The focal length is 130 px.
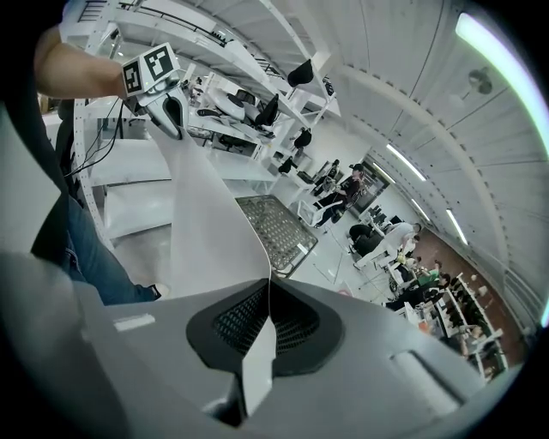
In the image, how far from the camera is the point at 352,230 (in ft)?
11.374

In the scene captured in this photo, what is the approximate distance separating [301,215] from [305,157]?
11.901 ft

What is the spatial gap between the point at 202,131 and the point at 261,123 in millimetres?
961

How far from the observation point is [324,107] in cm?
127.2

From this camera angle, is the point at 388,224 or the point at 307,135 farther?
the point at 388,224

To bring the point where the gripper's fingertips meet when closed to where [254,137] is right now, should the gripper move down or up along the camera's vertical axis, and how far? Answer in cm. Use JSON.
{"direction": "up", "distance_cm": 69.3}

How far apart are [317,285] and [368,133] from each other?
4.093m

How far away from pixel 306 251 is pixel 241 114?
1196mm

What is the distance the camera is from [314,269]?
5.821 feet

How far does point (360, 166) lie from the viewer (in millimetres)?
2036

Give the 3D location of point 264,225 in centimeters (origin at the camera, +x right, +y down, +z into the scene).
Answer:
(-4.8, 6.8, 85.1)

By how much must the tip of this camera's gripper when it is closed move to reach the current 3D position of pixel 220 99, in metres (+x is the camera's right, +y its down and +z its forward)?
(-0.394, -0.959, 0.659)

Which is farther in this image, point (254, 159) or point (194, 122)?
point (254, 159)

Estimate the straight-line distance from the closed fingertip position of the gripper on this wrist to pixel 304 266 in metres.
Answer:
1.810

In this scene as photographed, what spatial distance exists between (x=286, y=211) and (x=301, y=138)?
99.7cm

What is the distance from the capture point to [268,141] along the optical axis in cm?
112.3

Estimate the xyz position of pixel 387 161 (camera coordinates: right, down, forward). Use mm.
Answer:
(4413, -2069, 3784)

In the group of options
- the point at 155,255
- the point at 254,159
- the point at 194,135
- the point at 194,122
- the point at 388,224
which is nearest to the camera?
the point at 194,122

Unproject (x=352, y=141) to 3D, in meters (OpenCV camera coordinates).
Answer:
(2.871, -2.642, 3.849)

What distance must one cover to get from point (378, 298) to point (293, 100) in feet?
13.162

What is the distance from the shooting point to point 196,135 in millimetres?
1326

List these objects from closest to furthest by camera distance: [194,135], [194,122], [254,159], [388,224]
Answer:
[194,122] < [194,135] < [254,159] < [388,224]

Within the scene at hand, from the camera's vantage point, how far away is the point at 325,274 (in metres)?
1.816

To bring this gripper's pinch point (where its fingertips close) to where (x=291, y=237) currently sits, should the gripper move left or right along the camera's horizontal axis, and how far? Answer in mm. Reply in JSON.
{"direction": "right", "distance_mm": 144}

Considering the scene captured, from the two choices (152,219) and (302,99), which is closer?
(152,219)

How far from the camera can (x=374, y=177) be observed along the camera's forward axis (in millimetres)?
4364

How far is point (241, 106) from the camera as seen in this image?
2.876ft
